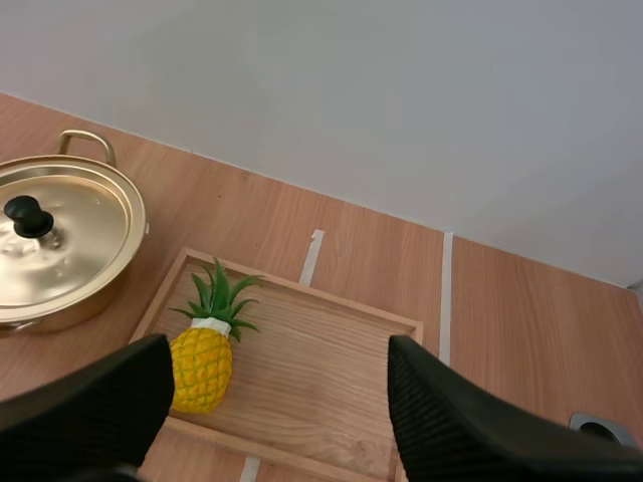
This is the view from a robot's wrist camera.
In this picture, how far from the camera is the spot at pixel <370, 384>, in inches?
14.6 in.
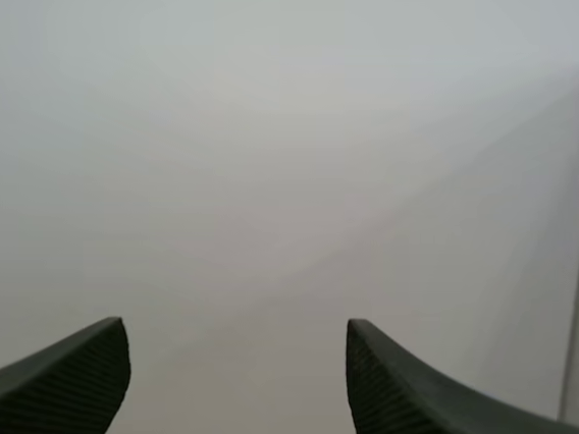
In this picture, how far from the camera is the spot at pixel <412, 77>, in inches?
17.1 in.
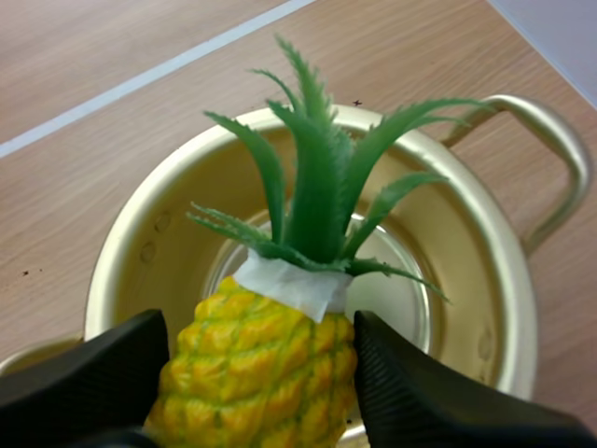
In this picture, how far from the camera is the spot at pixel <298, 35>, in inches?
10.7 in.
